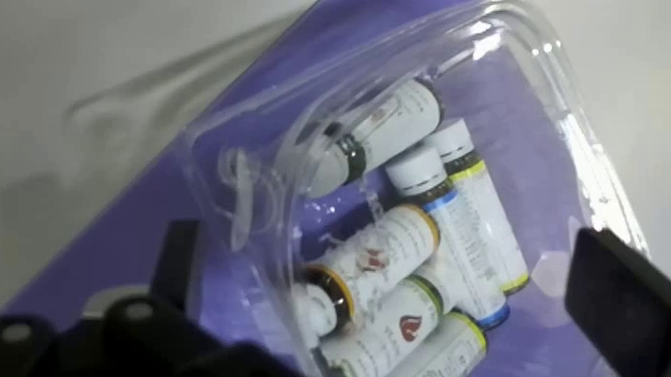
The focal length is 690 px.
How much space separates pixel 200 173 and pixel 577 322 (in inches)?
5.01

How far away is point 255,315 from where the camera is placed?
0.237m

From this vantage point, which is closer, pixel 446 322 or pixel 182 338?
pixel 182 338

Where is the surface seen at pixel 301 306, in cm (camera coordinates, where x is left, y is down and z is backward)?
(1.1, 3.8, -22.3)

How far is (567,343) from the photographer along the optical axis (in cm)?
36.8

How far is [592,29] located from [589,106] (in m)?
0.057

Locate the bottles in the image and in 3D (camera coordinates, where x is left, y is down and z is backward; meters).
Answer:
(381, 255), at (-0.016, 0.024, -0.249)

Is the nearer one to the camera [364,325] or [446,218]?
[364,325]

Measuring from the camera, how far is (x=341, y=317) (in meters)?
0.232

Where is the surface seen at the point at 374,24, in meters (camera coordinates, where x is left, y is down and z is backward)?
(-0.017, -0.073, -0.310)

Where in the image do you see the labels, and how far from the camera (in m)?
(472, 263), 0.282 m

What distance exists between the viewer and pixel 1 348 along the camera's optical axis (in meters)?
0.099

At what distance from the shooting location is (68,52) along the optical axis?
207 mm

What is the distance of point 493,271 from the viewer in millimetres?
290

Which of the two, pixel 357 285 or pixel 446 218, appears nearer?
pixel 357 285

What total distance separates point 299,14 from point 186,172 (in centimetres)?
9.0

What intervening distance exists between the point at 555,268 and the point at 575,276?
192 millimetres

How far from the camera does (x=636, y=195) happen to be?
46.5 cm

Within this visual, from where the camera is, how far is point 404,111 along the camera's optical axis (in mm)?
260
